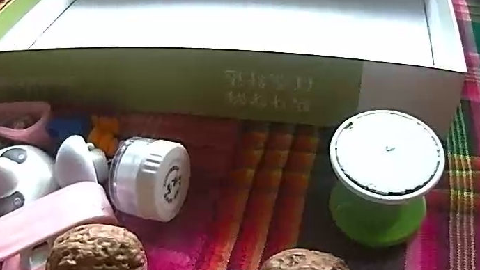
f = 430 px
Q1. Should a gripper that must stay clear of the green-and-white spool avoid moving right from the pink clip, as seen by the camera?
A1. Yes

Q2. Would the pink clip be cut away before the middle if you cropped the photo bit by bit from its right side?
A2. No

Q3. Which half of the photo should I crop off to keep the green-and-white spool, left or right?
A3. Left

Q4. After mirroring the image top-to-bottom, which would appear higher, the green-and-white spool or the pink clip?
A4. The pink clip

